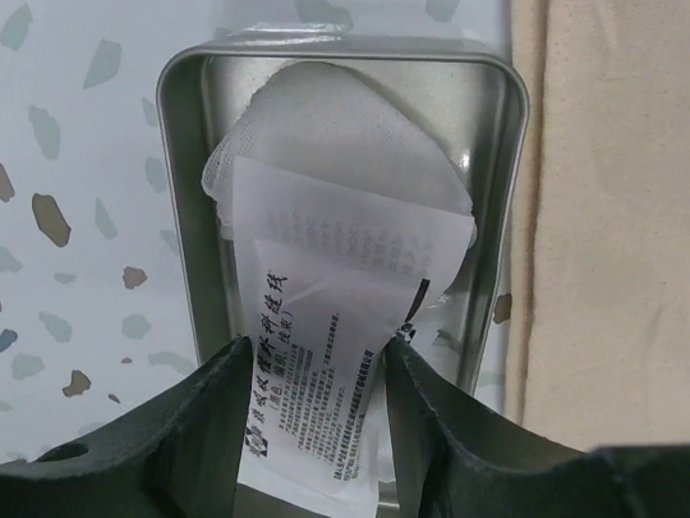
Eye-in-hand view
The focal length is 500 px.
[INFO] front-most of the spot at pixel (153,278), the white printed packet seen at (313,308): white printed packet seen at (313,308)
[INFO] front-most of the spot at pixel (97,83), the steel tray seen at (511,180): steel tray seen at (511,180)
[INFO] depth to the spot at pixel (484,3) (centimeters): 12
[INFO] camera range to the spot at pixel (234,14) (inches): 5
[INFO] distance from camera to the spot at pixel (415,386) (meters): 0.10
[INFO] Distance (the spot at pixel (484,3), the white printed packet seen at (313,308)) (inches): 3
